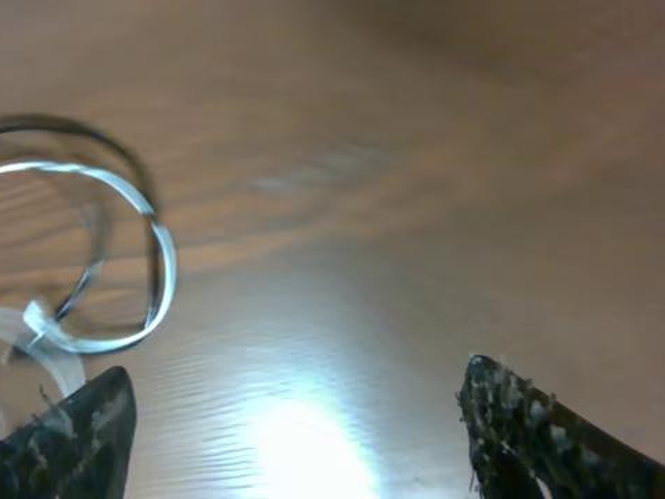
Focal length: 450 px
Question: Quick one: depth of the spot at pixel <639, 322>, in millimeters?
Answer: about 274 millimetres

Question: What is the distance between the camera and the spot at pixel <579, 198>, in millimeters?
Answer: about 269 millimetres

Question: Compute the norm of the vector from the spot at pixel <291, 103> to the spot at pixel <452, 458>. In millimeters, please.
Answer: about 241 millimetres

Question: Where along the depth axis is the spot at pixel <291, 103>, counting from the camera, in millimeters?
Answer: about 272 millimetres

